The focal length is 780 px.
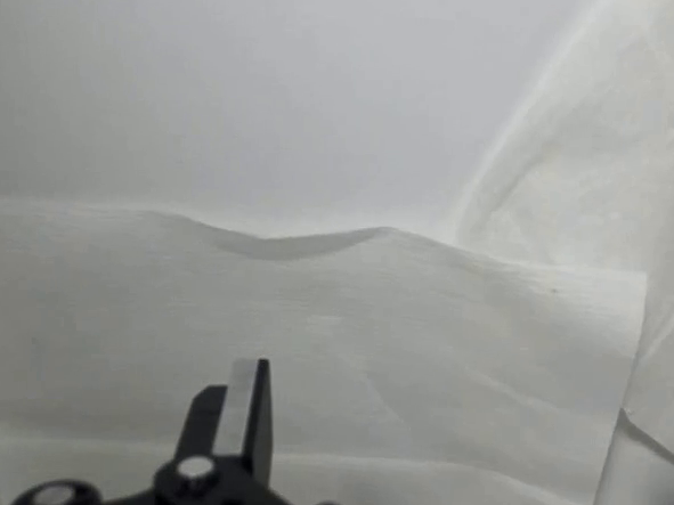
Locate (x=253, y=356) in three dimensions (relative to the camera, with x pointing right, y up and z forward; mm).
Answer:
(-26, -32, 241)

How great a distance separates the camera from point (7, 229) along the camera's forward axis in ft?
0.76

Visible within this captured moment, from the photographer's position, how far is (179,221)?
0.23 metres

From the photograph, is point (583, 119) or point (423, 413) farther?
point (423, 413)

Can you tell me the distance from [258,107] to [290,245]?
0.133 ft

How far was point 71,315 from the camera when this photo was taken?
24.1 cm

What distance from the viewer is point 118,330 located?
0.24 meters

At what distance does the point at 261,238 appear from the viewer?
228mm

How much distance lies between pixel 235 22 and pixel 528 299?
112 millimetres

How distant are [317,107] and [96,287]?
0.09 metres

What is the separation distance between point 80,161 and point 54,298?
0.04 m

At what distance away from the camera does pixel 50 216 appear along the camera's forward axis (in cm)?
23.0

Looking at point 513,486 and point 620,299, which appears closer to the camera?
point 620,299

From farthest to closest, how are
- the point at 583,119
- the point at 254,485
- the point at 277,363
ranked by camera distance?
the point at 277,363
the point at 583,119
the point at 254,485

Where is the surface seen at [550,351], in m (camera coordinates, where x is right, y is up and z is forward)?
(0.063, -0.030, 0.232)

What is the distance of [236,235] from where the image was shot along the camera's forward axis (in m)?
0.23

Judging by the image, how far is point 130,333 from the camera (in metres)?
0.24
